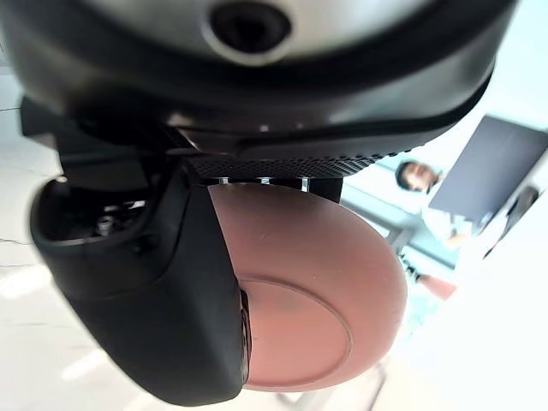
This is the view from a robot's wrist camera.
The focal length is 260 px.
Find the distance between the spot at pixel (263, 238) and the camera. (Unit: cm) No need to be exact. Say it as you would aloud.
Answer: twelve centimetres
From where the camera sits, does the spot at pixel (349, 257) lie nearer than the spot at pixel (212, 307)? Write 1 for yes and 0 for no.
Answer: 0
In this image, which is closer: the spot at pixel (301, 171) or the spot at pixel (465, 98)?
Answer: the spot at pixel (465, 98)
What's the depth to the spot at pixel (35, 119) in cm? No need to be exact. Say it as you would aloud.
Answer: five centimetres
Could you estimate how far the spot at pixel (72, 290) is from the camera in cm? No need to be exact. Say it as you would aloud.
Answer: five centimetres
